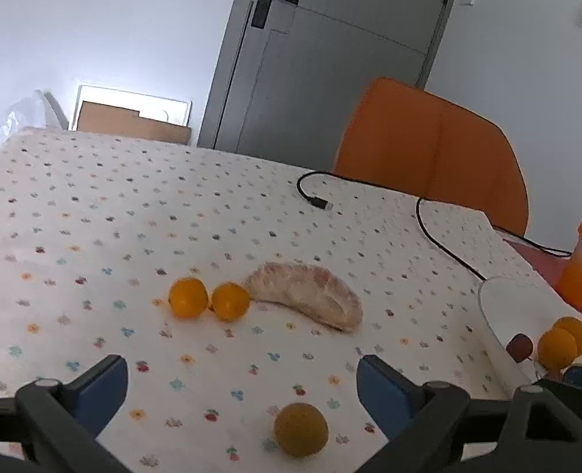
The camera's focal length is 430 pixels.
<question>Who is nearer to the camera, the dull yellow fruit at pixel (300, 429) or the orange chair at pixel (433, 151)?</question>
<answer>The dull yellow fruit sits closer.</answer>
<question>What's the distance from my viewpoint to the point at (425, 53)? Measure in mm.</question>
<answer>It's about 1747 mm away.</answer>
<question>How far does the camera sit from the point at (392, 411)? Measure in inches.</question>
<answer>Approximately 4 in.</answer>
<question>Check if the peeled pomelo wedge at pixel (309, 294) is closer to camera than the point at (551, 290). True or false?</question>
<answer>true</answer>
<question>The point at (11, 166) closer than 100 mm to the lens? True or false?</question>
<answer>false</answer>
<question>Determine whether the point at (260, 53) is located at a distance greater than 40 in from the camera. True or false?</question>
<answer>true</answer>
